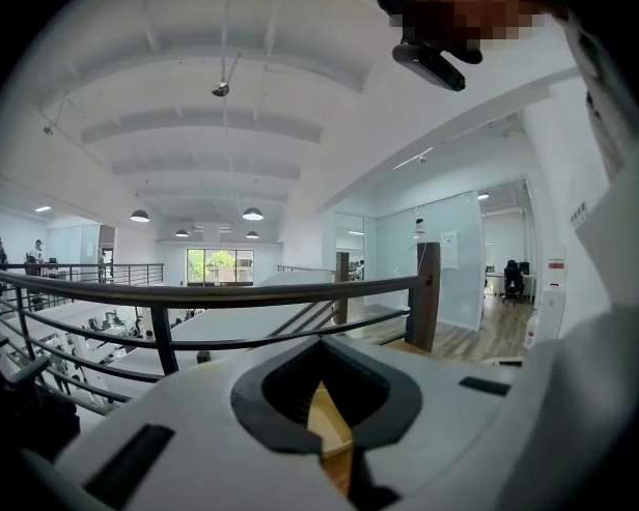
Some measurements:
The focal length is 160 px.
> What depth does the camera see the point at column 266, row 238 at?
5.96 meters
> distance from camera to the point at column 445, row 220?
2.59 meters
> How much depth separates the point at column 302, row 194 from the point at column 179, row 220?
0.97 meters
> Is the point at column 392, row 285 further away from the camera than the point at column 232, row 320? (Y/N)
N
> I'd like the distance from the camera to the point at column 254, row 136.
2.81 meters
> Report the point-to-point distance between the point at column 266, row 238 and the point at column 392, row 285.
5.74 meters
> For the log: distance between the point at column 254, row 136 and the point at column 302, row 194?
1.83 meters
